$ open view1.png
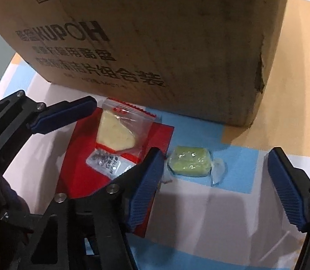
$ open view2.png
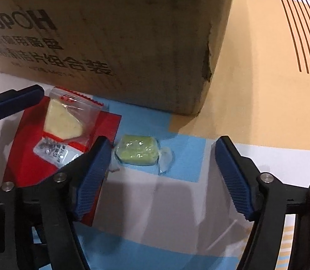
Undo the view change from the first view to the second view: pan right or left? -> left
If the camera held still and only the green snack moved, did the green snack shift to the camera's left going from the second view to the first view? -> no
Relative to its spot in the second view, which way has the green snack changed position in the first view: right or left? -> right
